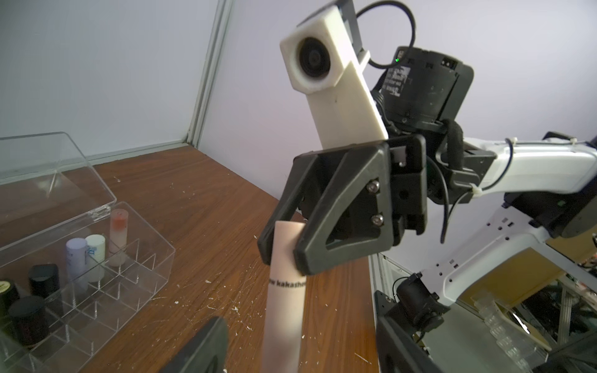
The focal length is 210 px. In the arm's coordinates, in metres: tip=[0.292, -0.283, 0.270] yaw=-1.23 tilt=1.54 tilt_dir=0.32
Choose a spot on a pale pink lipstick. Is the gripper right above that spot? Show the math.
Pale pink lipstick: pixel (286, 310)
Spot straight below the gripper: (294, 328)
Offset right in the image ≈ -0.006 m
Offset up in the image ≈ 0.004 m
Image right, in the arm's axes = (cos(yaw), sin(yaw)) = (cos(-1.23), sin(-1.23)) = (0.334, -0.942)
Image up, in the arm's axes = (-sin(yaw), cos(yaw)) = (0.942, 0.334)
Move = offset right · image right + offset up · image up = -0.006 · (0.334, -0.942) + 0.004 · (0.942, 0.334) = (0.002, 0.007) m
Target = tip + move = (0.292, -0.283) + (0.002, 0.007) = (0.294, -0.276) m
Length of the move = √(0.002² + 0.007²) = 0.007 m
Lined up (within 0.02 m)? 0.007 < 0.02, so yes
